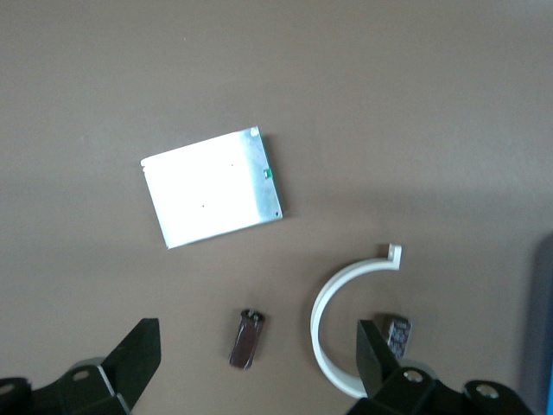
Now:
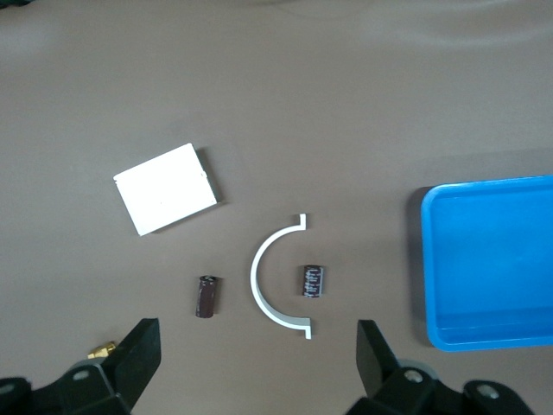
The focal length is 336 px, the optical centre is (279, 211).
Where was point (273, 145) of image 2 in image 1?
[367, 144]
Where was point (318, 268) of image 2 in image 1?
[407, 323]
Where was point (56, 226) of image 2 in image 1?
[54, 216]
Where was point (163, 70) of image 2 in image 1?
[227, 18]
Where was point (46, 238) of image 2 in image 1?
[39, 230]
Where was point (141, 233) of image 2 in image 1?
[170, 244]
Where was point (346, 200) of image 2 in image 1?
[458, 232]
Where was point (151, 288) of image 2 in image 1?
[172, 316]
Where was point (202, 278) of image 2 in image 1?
[244, 314]
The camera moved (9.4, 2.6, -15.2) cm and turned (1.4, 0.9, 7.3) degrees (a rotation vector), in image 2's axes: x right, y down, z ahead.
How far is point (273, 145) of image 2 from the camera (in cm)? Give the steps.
Match in image 1: (367, 144)
Lens distortion: small
With the camera's turn undone = (367, 144) rotated by (-1.4, -0.9, -7.3) degrees = (352, 143)
Disparity in x = 352 - 273 = 79 px
Pixels from centre = 352 - 279 = 73 px
Depth = (focal length · move right - pixels from centre · move ahead) / disparity = (336 · 9.4 - 73 · (-15.2)) / 79 = (3158.4 - (-1109.6)) / 79 = 4268 / 79 = 54.0 cm
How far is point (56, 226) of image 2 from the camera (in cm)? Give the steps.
Match in image 1: (54, 216)
Lens distortion: small
With the camera's turn undone = (54, 216) rotated by (-1.4, -0.9, -7.3) degrees = (49, 254)
Disparity in y = 254 - 226 = 28 px
Pixels from centre = 254 - 211 = 43 px
Depth = (focal length · move down - pixels from centre · move ahead) / disparity = (336 · 2.6 - 43 · (-15.2)) / 28 = (873.6 - (-653.6)) / 28 = 1527.2 / 28 = 54.5 cm
